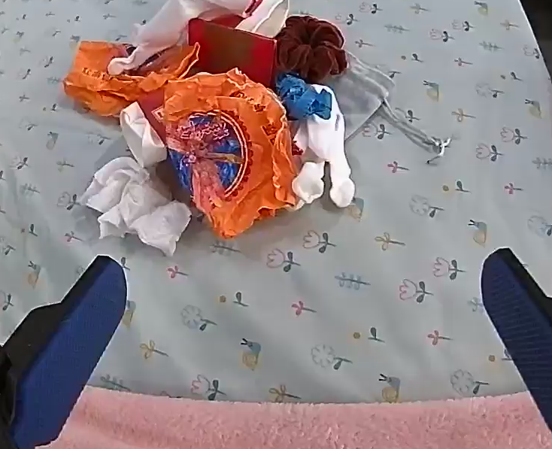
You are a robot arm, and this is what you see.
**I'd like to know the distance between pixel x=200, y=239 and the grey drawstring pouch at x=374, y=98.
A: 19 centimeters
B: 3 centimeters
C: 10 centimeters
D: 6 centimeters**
A

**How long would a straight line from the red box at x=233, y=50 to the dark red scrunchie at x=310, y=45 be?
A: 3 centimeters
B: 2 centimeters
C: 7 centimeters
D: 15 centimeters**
C

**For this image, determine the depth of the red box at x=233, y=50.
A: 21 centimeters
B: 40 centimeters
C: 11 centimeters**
B

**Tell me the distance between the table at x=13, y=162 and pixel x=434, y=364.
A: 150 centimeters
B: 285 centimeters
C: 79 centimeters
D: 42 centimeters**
D

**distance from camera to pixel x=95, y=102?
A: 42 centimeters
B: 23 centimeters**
A

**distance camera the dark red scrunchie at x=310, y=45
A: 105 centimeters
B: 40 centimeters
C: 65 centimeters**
B

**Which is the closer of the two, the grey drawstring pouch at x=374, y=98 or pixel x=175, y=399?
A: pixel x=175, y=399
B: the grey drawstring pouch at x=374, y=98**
A

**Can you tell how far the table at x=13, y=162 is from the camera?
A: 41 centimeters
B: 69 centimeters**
A

